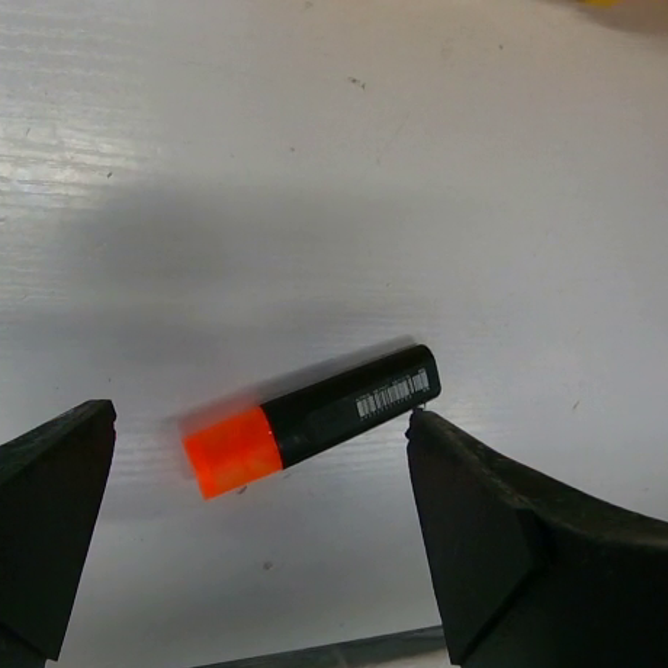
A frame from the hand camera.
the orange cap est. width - 0.03 metres.
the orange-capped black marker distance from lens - 0.21 metres.
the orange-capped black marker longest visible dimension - 0.10 metres.
